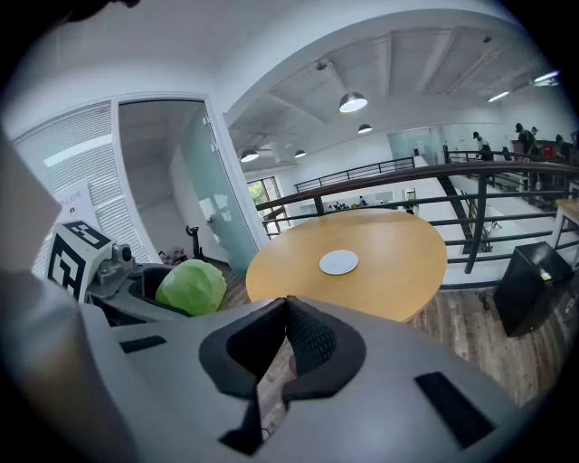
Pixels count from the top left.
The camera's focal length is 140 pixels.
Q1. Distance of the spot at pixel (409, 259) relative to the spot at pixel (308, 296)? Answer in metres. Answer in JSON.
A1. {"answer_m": 0.38}

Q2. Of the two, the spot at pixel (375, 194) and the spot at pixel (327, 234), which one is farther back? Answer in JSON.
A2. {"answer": "spot at pixel (375, 194)"}

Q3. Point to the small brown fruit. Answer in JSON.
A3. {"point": null}

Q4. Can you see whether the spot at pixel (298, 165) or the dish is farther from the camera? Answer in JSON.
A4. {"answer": "spot at pixel (298, 165)"}

